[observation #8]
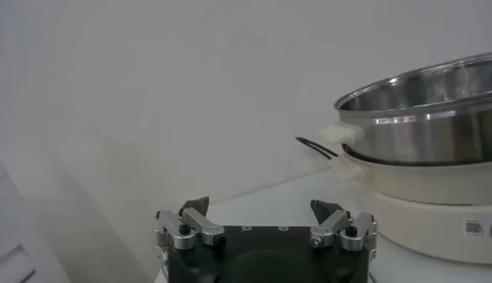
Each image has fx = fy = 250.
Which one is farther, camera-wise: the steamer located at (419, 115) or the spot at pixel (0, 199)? spot at pixel (0, 199)
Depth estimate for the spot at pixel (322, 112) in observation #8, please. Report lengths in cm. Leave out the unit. 67.7
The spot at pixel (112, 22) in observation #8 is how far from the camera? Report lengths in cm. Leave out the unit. 61.7
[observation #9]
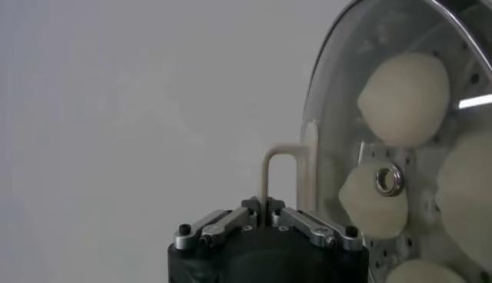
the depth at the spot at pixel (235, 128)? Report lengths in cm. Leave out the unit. 49.2
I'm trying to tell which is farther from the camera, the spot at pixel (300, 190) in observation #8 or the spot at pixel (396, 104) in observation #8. spot at pixel (300, 190) in observation #8
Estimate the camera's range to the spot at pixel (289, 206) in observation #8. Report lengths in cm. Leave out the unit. 59.8
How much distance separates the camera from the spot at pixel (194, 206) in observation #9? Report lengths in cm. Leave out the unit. 47.8
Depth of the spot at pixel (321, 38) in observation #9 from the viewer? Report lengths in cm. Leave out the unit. 51.2
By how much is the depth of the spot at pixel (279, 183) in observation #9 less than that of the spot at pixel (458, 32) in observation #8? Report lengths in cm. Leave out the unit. 15.3
